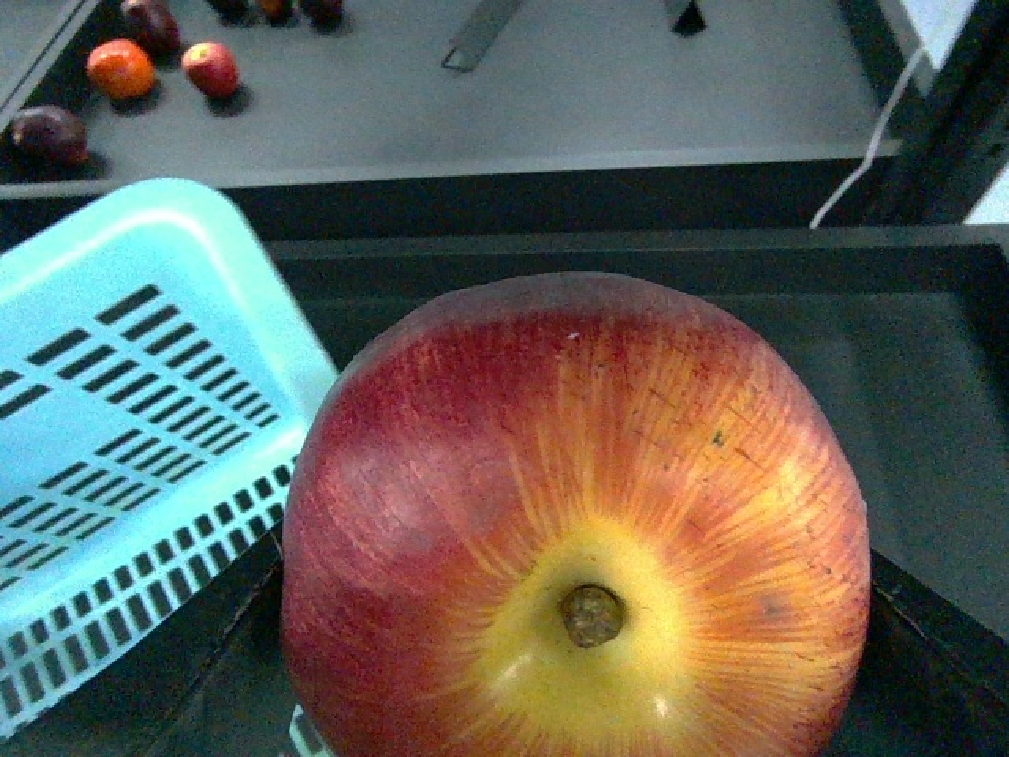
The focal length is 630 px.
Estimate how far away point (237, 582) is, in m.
0.074
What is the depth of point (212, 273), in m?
0.231
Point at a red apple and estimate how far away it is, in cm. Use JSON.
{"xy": [576, 522], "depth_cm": 6.2}
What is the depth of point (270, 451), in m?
0.381
